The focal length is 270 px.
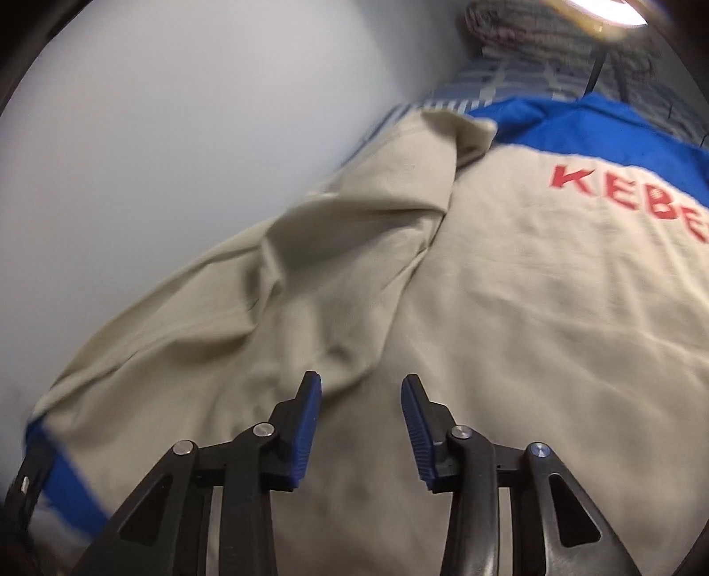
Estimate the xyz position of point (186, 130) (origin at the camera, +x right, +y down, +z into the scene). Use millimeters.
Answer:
(-171, -179, 194)

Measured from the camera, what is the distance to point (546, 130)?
209mm

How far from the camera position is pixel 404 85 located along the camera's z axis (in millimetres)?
430

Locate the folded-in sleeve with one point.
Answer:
(310, 266)

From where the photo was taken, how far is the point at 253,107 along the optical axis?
0.785 feet

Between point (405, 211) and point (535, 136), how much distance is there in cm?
22.4

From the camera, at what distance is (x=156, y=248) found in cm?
21.1

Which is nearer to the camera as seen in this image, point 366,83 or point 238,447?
point 238,447

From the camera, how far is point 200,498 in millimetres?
53

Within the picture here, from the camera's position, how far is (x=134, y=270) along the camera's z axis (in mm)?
197

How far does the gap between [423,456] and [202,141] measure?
0.32 meters

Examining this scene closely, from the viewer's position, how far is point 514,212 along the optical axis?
16.3 cm

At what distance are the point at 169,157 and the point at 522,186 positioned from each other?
12.66 inches

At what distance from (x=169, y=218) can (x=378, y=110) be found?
39.5cm

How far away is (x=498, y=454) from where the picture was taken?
2.55 inches

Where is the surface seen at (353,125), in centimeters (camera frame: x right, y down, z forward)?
(-0.3, -29.1, 36.8)

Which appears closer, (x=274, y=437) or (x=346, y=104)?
(x=274, y=437)

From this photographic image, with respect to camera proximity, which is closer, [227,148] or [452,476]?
[452,476]
